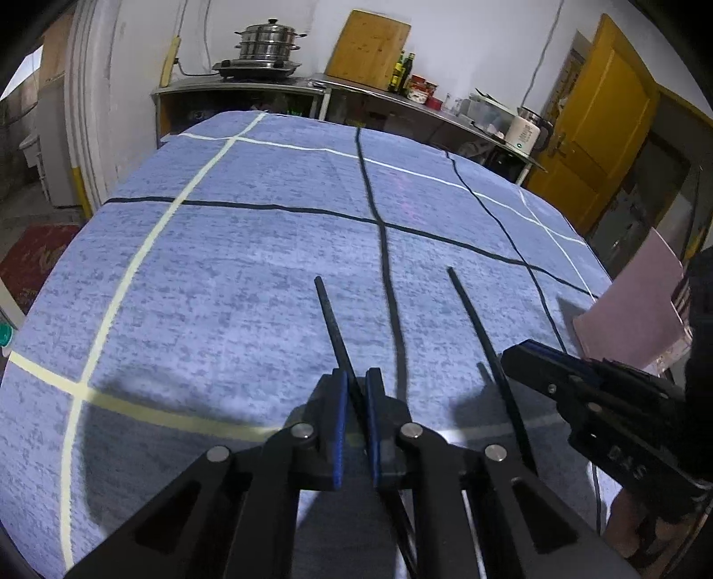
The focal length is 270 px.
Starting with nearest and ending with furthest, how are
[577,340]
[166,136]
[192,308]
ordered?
[192,308] < [577,340] < [166,136]

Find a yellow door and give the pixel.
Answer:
(597,128)

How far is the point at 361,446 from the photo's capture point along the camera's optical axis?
0.11 meters

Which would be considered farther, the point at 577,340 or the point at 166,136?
the point at 166,136

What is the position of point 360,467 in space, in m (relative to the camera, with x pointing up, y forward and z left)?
(-0.068, 0.102, -0.003)

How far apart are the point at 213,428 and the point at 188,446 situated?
14mm

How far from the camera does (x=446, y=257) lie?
0.21 meters

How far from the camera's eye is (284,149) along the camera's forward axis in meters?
0.27

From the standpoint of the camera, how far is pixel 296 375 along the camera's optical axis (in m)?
0.12

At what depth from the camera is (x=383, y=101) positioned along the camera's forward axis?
42.58 inches

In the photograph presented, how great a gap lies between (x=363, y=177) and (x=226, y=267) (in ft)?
0.60

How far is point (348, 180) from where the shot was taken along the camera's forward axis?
0.25m

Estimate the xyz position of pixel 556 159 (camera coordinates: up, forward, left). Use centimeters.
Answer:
(79.6, 101.5, -110.5)

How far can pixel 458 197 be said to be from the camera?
11.97 inches

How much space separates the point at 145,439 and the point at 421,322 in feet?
0.52

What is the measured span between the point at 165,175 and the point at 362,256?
0.657 ft

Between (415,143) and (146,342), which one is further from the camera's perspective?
(415,143)

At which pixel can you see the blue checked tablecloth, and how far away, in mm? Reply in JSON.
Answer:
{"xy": [222, 275], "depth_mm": 142}

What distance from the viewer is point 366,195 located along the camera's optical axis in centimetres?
23.9
